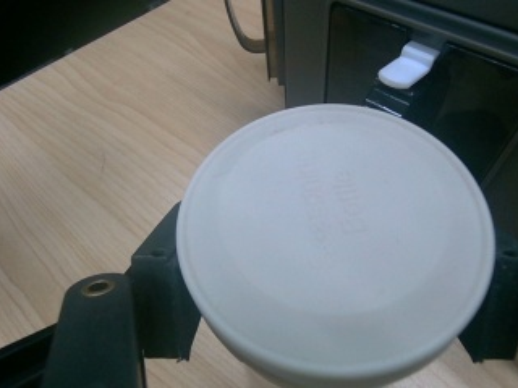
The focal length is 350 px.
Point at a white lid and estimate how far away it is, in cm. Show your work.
Position in the image: (335, 243)
Endpoints: (177, 245), (494, 245)
Apparent size = 494 − 177 = 317 px
Physical size ≈ 6.5 cm
Distance = focal length × physical size / apparent size = 350 × 6.5 / 317 = 7.2 cm
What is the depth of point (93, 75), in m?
0.406
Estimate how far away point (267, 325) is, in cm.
6.3
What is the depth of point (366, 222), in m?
0.076
